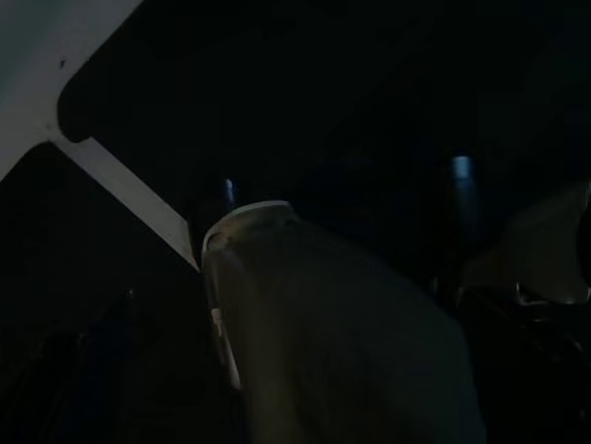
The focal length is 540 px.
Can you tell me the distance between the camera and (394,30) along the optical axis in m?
0.62

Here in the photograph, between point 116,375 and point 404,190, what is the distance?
564 millimetres

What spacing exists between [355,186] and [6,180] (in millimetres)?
392

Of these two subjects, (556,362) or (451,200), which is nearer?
(556,362)

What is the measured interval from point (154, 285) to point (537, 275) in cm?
40.3

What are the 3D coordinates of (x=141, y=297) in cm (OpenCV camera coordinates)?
(-18.0, 8.8, 61.5)

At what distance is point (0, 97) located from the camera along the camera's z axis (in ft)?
1.88

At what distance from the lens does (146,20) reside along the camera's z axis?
585 mm

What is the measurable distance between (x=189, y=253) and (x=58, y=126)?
201 mm

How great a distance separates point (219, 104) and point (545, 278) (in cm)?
37.8

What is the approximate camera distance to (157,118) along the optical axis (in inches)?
23.53

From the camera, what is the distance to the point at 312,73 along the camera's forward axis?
0.61 m

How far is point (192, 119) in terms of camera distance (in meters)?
0.60

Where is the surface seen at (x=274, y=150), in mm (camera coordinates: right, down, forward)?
(-24, -80, 615)

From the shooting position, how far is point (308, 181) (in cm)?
62.0

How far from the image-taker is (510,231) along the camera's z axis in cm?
45.9

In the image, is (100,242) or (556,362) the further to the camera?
(100,242)

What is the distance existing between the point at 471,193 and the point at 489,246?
64 mm

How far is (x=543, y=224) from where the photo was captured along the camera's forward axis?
1.323 feet

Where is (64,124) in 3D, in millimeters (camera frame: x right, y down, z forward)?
(-255, -107, 585)
